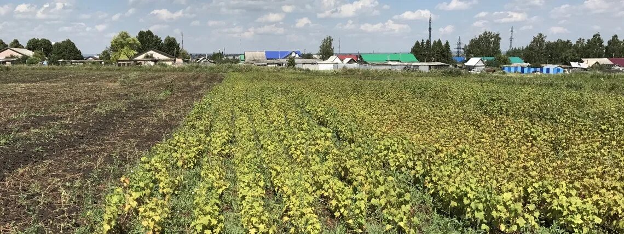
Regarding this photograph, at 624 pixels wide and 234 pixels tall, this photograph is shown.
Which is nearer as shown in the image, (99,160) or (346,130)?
(99,160)

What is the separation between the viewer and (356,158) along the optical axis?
28.7 ft

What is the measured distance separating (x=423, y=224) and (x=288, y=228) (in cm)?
209

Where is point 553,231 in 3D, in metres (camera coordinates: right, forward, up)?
(3.48, 6.08, -1.65)

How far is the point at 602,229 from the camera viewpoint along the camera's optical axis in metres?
6.11

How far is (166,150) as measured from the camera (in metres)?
9.20

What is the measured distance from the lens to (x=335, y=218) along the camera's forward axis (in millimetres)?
6902

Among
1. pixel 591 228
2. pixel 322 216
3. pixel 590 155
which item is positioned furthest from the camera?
pixel 590 155

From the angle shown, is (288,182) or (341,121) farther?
(341,121)

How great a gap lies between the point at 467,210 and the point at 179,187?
5.10 meters

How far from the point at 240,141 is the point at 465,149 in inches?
202

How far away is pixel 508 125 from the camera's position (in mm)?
12742

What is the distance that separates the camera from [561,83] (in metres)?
32.6

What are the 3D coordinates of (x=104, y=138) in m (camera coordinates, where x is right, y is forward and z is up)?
(-6.08, 12.34, -0.63)

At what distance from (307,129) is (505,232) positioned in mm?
6673

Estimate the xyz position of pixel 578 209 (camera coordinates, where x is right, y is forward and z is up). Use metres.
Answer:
(3.59, 5.66, -1.24)

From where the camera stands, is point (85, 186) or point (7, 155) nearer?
point (85, 186)

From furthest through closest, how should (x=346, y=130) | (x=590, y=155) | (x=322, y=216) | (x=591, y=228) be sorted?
(x=346, y=130), (x=590, y=155), (x=322, y=216), (x=591, y=228)

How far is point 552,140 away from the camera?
10.7 m

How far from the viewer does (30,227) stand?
240 inches

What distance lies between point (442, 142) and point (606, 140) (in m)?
4.65

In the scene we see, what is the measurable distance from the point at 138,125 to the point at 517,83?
31.7 metres

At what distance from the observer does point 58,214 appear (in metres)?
6.61
